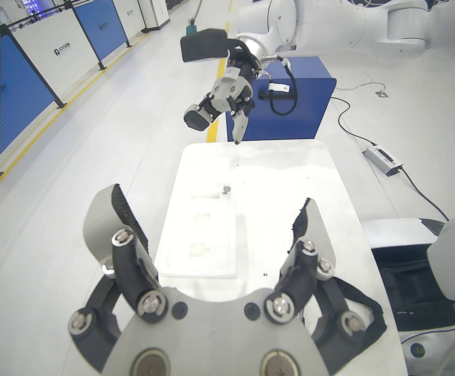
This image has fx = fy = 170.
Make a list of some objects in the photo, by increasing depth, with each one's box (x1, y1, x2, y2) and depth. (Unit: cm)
small metal part: [260, 350, 299, 376]; 4.7 cm
small metal part: [129, 348, 170, 376]; 4.8 cm
small metal part: [266, 293, 295, 324]; 5.8 cm
small metal part: [341, 311, 366, 336]; 5.9 cm
small metal part: [244, 302, 260, 321]; 6.0 cm
small metal part: [171, 302, 188, 320]; 6.0 cm
small metal part: [138, 290, 166, 316]; 6.0 cm
small metal part: [68, 311, 92, 335]; 6.2 cm
small metal part: [316, 257, 335, 280]; 7.6 cm
small metal part: [102, 258, 115, 279]; 8.1 cm
small metal part: [112, 229, 134, 247]; 8.2 cm
silver power adapter: [363, 145, 403, 176]; 125.9 cm
white partition panel: [14, 10, 98, 95]; 238.0 cm
blue partition panel: [75, 0, 126, 59]; 304.4 cm
white partition panel: [113, 0, 145, 39]; 396.5 cm

